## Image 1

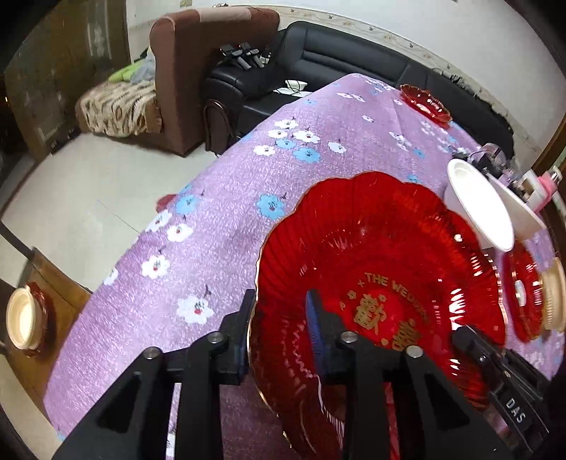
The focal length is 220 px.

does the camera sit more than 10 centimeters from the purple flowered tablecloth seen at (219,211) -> Yes
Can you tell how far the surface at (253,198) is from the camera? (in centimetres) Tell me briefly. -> Somewhere near 16.5 centimeters.
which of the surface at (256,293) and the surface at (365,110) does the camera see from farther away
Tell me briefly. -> Probably the surface at (365,110).
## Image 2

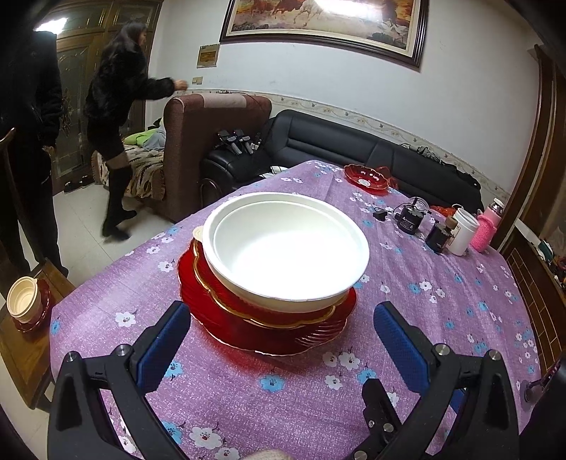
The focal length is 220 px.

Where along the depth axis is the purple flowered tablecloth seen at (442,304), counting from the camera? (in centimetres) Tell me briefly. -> The purple flowered tablecloth seen at (442,304) sits about 30.4 centimeters away.
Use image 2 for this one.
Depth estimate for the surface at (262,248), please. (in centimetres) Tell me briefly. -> 24.8 centimeters or so.
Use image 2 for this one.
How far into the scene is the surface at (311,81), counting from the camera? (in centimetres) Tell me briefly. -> The camera is 147.8 centimeters from the surface at (311,81).
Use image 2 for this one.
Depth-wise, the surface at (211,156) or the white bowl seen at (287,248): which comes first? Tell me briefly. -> The white bowl seen at (287,248) is closer to the camera.
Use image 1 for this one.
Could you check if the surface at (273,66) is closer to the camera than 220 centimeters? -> Yes
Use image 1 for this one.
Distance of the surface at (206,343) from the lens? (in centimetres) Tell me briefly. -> About 7.2 centimeters from the camera.
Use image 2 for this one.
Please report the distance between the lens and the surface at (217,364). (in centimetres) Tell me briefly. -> The surface at (217,364) sits about 18.0 centimeters away.
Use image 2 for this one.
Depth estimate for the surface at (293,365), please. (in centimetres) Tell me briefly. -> Depth: 19.8 centimeters.
